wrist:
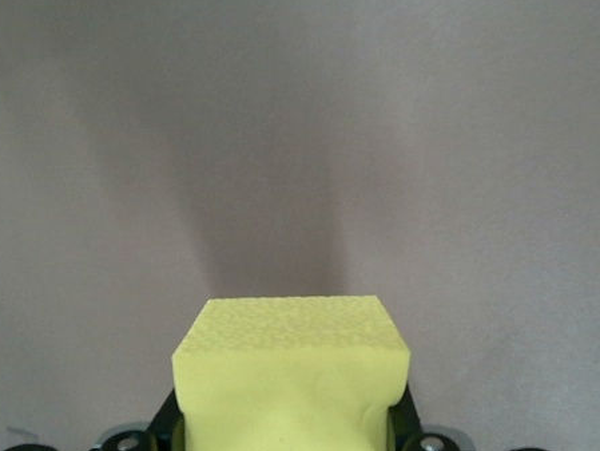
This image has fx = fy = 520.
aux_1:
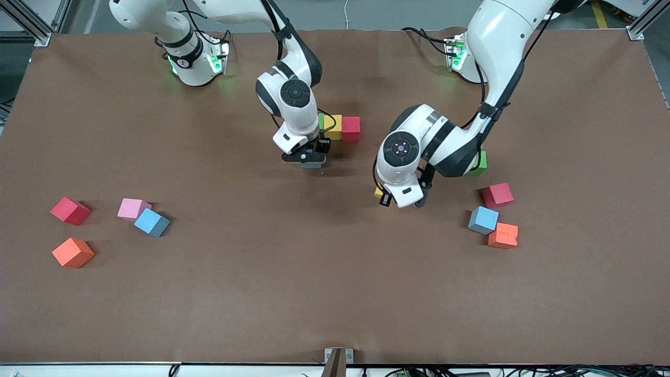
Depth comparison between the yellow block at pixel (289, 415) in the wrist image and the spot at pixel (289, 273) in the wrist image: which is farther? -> the spot at pixel (289, 273) in the wrist image
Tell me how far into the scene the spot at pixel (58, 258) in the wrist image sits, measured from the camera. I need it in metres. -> 0.282 metres
